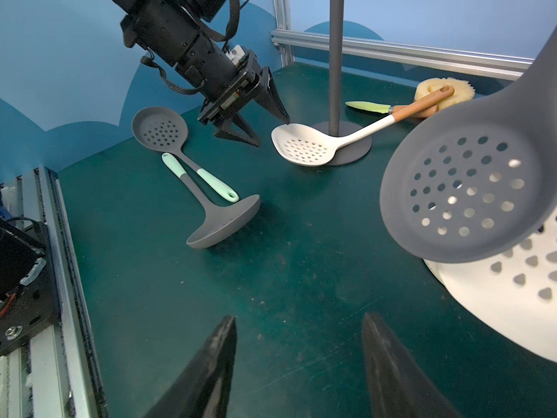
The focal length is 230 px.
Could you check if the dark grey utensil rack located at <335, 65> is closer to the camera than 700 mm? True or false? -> true
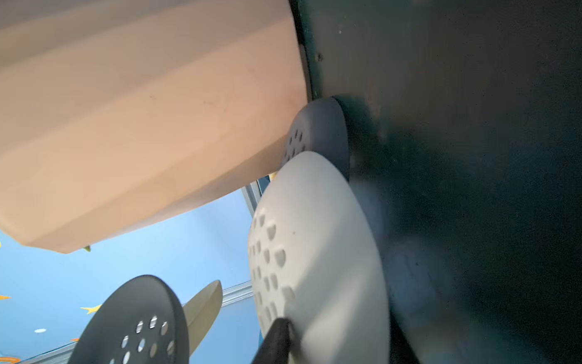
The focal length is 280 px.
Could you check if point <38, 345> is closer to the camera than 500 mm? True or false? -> false
